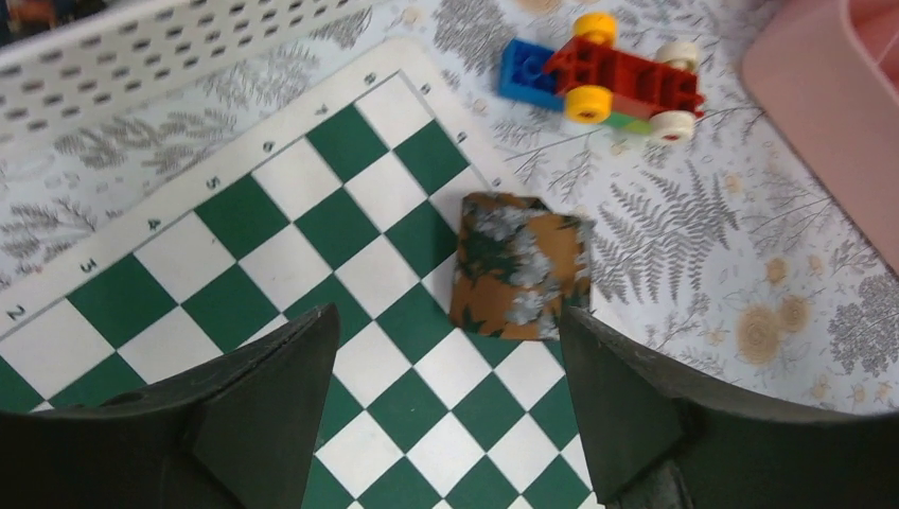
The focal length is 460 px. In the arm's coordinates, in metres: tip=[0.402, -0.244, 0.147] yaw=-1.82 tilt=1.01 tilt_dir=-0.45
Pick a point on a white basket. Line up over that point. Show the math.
White basket: at (94, 66)
Spot straight below the gripper: (381, 312)
Error right in the image ≈ -0.133 m
Error up in the image ≈ 0.106 m
Image right, in the arm's axes = (cos(yaw), sin(yaw)) = (cos(-1.82), sin(-1.82)) = (-0.247, -0.969)
Image up, in the arm's axes = (-sin(yaw), cos(yaw)) = (0.969, -0.247)
Move = error right · image right + error up · image up = -0.133 · (-0.247, -0.969) + 0.106 · (0.969, -0.247) = (0.136, 0.103) m
Goal = tip + move = (0.402, -0.244) + (0.136, 0.103) = (0.538, -0.141) m
Distance to move = √(0.136² + 0.103²) = 0.171 m
Lined up before moving (within 0.02 m)? 0.171 ≥ 0.02, so no
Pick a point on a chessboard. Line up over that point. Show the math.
Chessboard: at (307, 222)
Spot straight below the gripper: (381, 312)
Error right in the image ≈ -0.044 m
Error up in the image ≈ 0.053 m
Image right, in the arm's axes = (cos(yaw), sin(yaw)) = (cos(-1.82), sin(-1.82)) = (-0.247, -0.969)
Image up, in the arm's axes = (-sin(yaw), cos(yaw)) = (0.969, -0.247)
Move = error right · image right + error up · image up = -0.044 · (-0.247, -0.969) + 0.053 · (0.969, -0.247) = (0.062, 0.030) m
Goal = tip + move = (0.402, -0.244) + (0.062, 0.030) = (0.464, -0.214) m
Distance to move = √(0.062² + 0.030²) = 0.069 m
Lined up before moving (within 0.02 m)? 0.069 ≥ 0.02, so no
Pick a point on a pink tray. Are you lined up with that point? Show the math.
Pink tray: at (822, 87)
Spot straight below the gripper: (381, 312)
Error right in the image ≈ 0.301 m
Error up in the image ≈ 0.158 m
Image right, in the arm's axes = (cos(yaw), sin(yaw)) = (cos(-1.82), sin(-1.82)) = (-0.247, -0.969)
Image up, in the arm's axes = (-sin(yaw), cos(yaw)) = (0.969, -0.247)
Move = error right · image right + error up · image up = 0.301 · (-0.247, -0.969) + 0.158 · (0.969, -0.247) = (0.079, -0.331) m
Goal = tip + move = (0.402, -0.244) + (0.079, -0.331) = (0.481, -0.575) m
Distance to move = √(0.079² + (-0.331)²) = 0.340 m
Lined up (within 0.02 m)? 0.340 ≥ 0.02, so no
